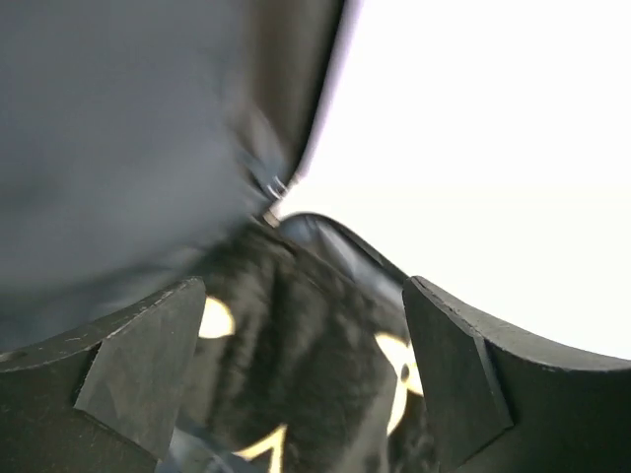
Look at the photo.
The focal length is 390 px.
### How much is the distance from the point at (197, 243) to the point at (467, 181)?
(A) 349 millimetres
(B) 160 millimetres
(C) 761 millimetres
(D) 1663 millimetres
(A) 349 millimetres

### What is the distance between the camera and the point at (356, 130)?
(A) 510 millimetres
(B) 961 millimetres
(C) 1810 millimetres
(A) 510 millimetres

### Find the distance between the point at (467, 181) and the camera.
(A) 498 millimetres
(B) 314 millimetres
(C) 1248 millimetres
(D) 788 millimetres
(A) 498 millimetres

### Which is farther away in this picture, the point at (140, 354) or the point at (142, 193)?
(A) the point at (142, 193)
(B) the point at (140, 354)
(A) the point at (142, 193)

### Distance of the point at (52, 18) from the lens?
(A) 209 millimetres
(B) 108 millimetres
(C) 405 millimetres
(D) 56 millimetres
(A) 209 millimetres

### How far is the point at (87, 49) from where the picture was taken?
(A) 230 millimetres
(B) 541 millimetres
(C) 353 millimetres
(A) 230 millimetres

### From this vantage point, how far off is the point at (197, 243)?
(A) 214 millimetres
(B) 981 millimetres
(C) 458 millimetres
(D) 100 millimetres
(C) 458 millimetres

